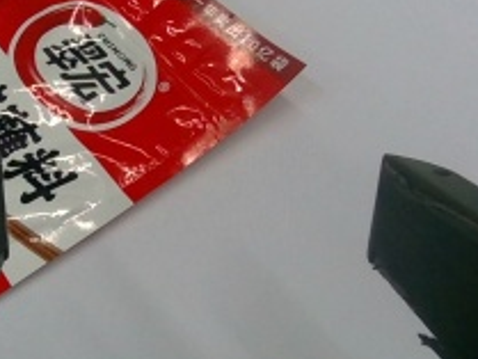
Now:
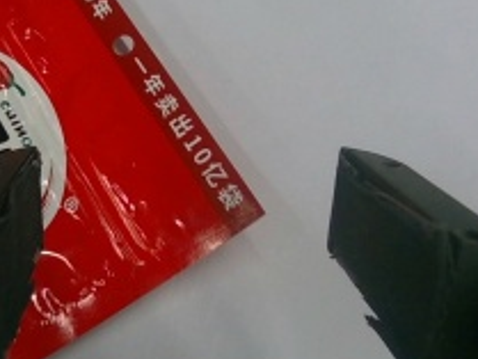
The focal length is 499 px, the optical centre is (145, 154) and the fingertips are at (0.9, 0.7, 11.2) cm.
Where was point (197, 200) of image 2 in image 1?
[255, 69]
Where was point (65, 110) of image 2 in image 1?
[148, 32]
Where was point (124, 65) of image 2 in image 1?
[186, 2]
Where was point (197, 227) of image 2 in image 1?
[259, 84]
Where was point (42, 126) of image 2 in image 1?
[132, 44]
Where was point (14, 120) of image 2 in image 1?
[109, 44]
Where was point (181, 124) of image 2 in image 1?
[235, 29]
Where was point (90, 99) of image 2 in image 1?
[165, 23]
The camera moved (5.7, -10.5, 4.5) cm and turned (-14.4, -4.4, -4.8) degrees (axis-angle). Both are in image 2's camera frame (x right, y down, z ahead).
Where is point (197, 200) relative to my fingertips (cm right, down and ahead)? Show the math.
In image 1: (255, 69)
Lens distortion: small
Corrected for the turn = (255, 69) rotated by (14.4, 4.4, 4.8) degrees = (320, -60)
Parallax in y = -60 − 200 = -260 px
Pixels from centre = -60 − 154 = -214 px
Depth = (focal length × move down − pixels from centre × move ahead) ÷ parallax = (499 × (-10.5) − (-214) × 4.5) ÷ (-260) = (-5239.5 − (-963)) ÷ (-260) = -4276.5 ÷ (-260) = 16.4 cm
Right of the camera = (x − centre x) × depth ÷ focal length = (197 − 145) × 16.4 ÷ 499 = 1.7 cm
Down from the camera = (y − centre y) × depth ÷ focal length = (200 − 154) × 16.4 ÷ 499 = 1.5 cm
From the fingertips = (right, down, depth) − fingertips = (1.7, 1.5, 16.4) − (0.9, 0.7, 11.2) = (0.8, 0.8, 5.2) cm
Between the fingers? no
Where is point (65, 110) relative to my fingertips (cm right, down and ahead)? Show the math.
In image 1: (148, 32)
Lens distortion: small
Corrected for the turn = (148, 32) rotated by (14.4, 4.4, 4.8) degrees = (206, -111)
Parallax in y = -111 − 110 = -221 px
Pixels from centre = -111 − 154 = -265 px
Depth = (focal length × move down − pixels from centre × move ahead) ÷ parallax = (499 × (-10.5) − (-265) × 4.5) ÷ (-221) = (-5239.5 − (-1192.5)) ÷ (-221) = -4047 ÷ (-221) = 18.3 cm
Right of the camera = (x − centre x) × depth ÷ focal length = (65 − 145) × 18.3 ÷ 499 = -2.9 cm
Down from the camera = (y − centre y) × depth ÷ focal length = (110 − 154) × 18.3 ÷ 499 = -1.6 cm
From the fingertips = (right, down, depth) − fingertips = (-2.9, -1.6, 18.3) − (0.9, 0.7, 11.2) = (-3.8, -2.3, 7.1) cm
Between the fingers? no
